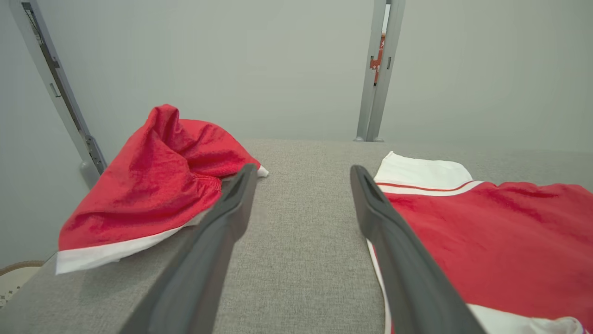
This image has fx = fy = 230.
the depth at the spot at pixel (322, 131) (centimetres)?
about 78.4 centimetres
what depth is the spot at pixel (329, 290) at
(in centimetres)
about 19.9 centimetres
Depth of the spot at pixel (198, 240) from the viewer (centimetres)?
about 6.8 centimetres
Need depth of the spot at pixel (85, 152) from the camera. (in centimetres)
about 63.0 centimetres
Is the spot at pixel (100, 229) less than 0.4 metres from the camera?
yes
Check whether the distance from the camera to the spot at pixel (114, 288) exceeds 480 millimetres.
no
